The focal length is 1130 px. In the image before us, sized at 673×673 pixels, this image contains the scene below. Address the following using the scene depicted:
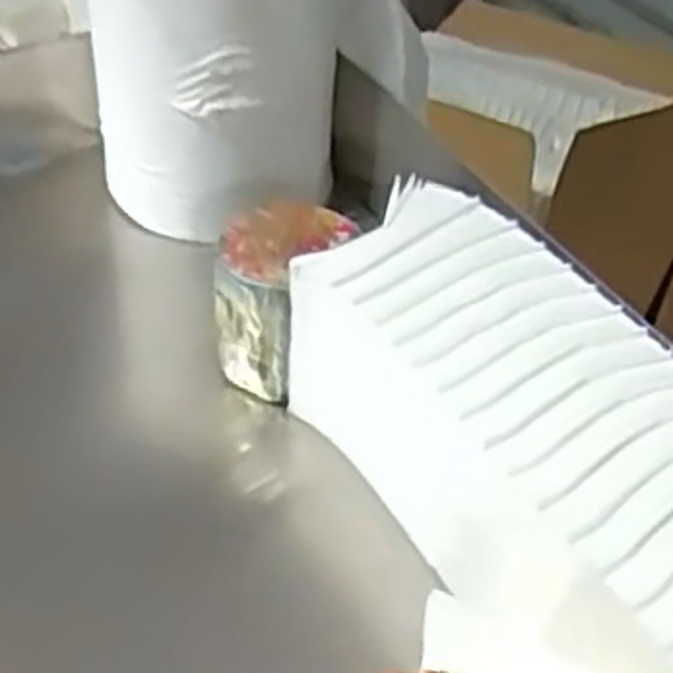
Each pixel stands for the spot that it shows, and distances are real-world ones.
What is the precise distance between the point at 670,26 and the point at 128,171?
1.836m

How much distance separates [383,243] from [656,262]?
39.02 inches

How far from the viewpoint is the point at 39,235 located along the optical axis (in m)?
0.894

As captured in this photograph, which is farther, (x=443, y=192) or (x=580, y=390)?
(x=443, y=192)

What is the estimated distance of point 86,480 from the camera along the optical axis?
90.2cm

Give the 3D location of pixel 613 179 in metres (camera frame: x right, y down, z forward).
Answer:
(0.339, -0.194, 1.432)

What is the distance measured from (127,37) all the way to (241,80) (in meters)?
0.078

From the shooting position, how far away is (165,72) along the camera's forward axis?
0.713 m

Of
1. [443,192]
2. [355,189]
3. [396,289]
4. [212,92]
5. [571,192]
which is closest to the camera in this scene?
[396,289]

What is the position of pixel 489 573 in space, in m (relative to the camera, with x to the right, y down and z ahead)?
(0.070, 0.110, 0.535)

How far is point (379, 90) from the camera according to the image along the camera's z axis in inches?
31.06

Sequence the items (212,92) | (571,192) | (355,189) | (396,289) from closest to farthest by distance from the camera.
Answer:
1. (396,289)
2. (212,92)
3. (355,189)
4. (571,192)

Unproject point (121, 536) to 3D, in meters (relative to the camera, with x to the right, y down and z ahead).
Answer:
(-0.172, 0.160, 0.893)

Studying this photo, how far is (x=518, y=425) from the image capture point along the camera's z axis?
512 mm

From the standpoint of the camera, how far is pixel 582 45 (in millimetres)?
1952

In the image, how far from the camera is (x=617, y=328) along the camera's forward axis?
22.45 inches

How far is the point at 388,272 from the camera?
60.5cm

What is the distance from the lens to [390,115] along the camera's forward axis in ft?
2.615

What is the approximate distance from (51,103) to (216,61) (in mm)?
222

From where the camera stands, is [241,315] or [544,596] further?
[241,315]

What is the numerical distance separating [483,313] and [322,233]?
0.124 m

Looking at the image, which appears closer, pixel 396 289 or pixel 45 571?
pixel 396 289

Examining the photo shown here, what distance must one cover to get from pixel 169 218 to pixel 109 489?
0.778 ft
